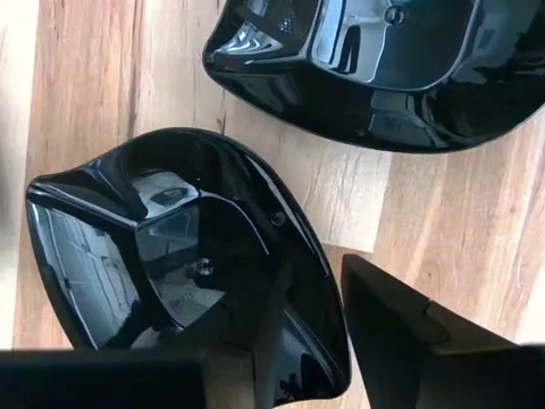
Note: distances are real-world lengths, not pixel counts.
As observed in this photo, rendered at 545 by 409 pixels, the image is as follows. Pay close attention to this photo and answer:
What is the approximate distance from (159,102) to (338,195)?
2.82 inches

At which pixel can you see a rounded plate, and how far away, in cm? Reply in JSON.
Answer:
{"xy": [173, 250], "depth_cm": 10.6}

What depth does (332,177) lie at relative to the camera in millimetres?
124

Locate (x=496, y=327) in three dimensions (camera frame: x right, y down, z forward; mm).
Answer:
(78, 43, 124)

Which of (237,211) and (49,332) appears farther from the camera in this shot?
(49,332)

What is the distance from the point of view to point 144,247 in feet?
0.35

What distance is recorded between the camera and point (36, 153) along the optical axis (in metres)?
0.14

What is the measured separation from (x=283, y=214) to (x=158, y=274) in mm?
40

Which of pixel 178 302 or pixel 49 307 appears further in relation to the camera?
pixel 49 307

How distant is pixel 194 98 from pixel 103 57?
3.8cm

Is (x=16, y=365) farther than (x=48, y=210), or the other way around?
(x=48, y=210)

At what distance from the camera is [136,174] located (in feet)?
0.34

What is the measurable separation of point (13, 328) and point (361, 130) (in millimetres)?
158

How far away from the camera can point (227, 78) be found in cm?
10.6

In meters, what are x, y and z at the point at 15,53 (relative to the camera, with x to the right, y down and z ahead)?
(-0.096, -0.056, 0.138)

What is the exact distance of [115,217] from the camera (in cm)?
10.5

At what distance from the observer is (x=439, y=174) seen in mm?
120

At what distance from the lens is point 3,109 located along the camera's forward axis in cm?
14.1

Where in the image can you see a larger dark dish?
(400, 57)
